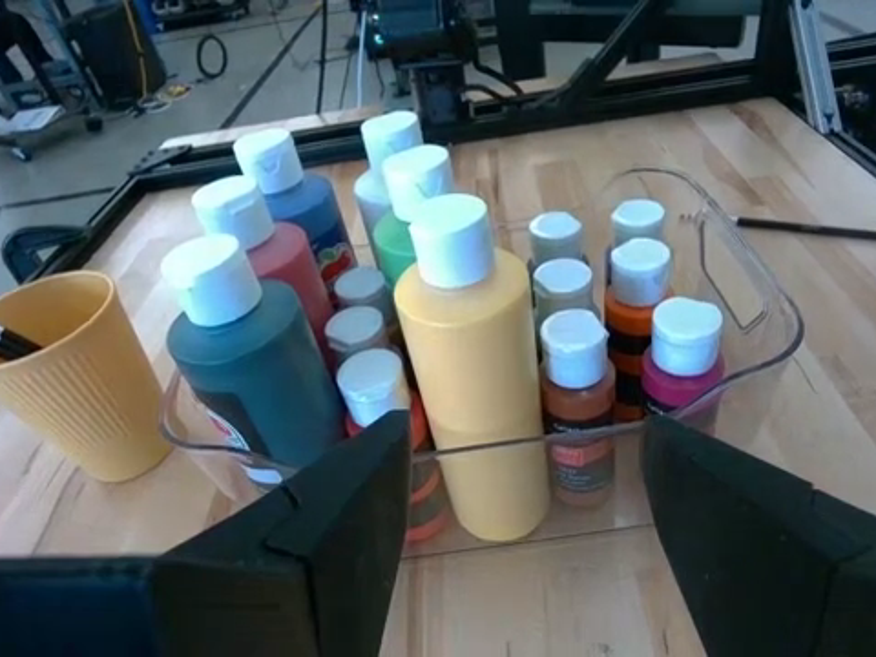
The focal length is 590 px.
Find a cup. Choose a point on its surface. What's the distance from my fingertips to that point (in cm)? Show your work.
Where the fingertips would meet: pixel (529, 437), depth ≈ 11.0 cm
Cup: pixel (77, 389), depth ≈ 30.2 cm
Ahead = object depth - fingertip depth = 30.2 - 11.0 = 19.2 cm
Right of the fingertips ≈ -21.4 cm
Down from the fingertips ≈ 1.0 cm
Distance = √(ahead² + right² + down²) = √(19.2² + (-21.4)² + 1.0²) = 28.8 cm
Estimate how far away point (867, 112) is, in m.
0.665
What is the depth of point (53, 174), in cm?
319.6
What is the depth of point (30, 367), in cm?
28.3
